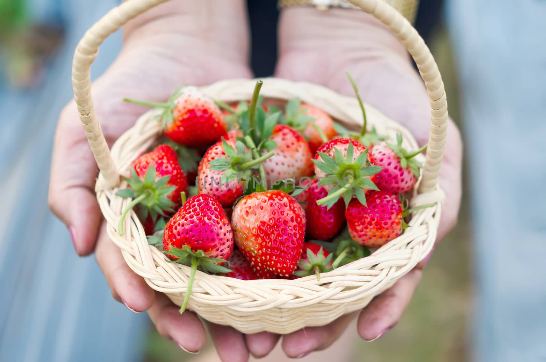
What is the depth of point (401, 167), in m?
0.39
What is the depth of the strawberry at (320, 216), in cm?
39.4
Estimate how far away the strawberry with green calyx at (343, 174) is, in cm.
36.8
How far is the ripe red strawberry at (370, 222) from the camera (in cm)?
37.8
